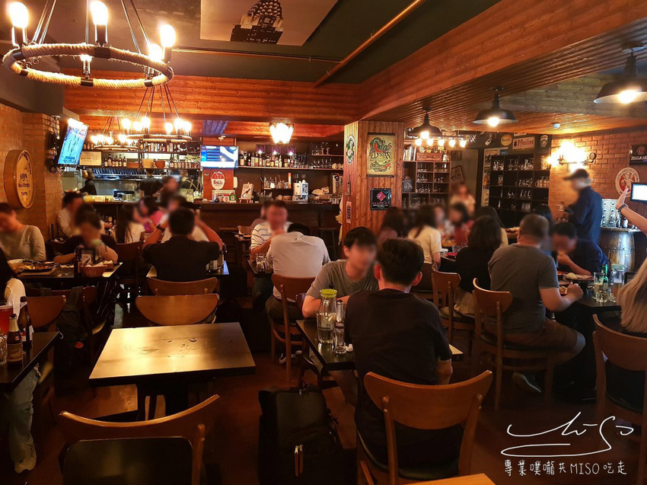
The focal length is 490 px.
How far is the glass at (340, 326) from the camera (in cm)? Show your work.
Opposite edges: (338, 300), (340, 354)
Actual size: about 24.6 cm
Size in the image = sqrt((340 - 338)^2 + (354 - 300)^2) = 54 px
Distance = focal length * actual size / size in the image = 490 * 24.6 / 54 = 223.2 cm
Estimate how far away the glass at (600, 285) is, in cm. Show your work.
Opposite edges: (602, 271), (602, 302)
Actual size: about 19.6 cm
Size in the image = 302 - 271 = 31 px
Distance = focal length * actual size / size in the image = 490 * 19.6 / 31 = 309.8 cm
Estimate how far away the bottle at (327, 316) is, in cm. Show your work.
Opposite edges: (328, 288), (323, 343)
Actual size: about 27.5 cm
Size in the image = sqrt((328 - 323)^2 + (343 - 288)^2) = 55 px
Distance = focal length * actual size / size in the image = 490 * 27.5 / 55 = 245.0 cm
